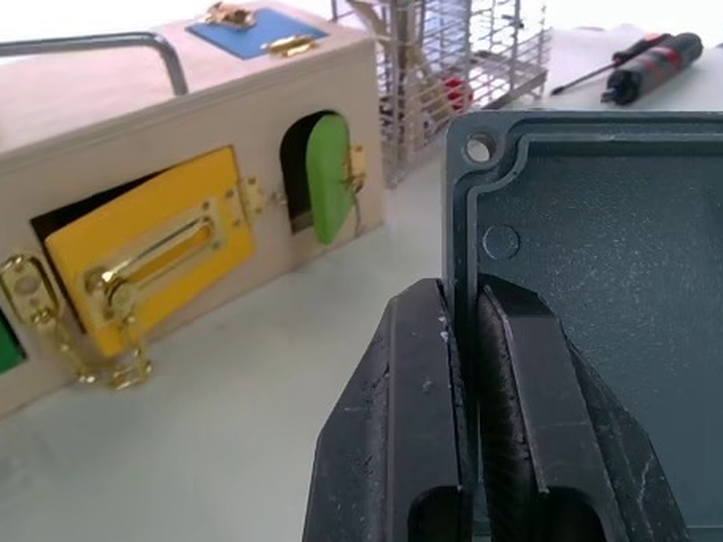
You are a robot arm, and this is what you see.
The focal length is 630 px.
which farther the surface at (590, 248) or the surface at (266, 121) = the surface at (266, 121)
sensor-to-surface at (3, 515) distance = 285 mm
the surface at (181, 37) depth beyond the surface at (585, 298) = 254 mm
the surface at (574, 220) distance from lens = 106 mm
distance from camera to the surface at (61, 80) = 320 mm
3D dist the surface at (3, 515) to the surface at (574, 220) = 288 mm
